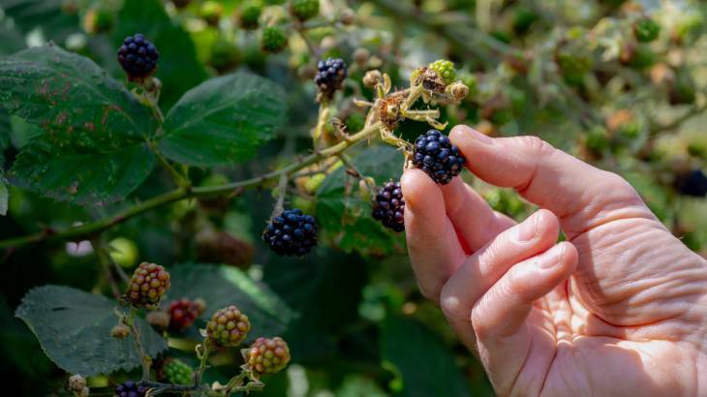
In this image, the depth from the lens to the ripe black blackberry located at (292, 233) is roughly 33.1 centimeters.
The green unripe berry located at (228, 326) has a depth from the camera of 32.0 centimeters.
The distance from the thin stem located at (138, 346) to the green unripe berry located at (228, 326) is 2.6 centimeters.
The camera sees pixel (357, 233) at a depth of 38.0 centimeters.
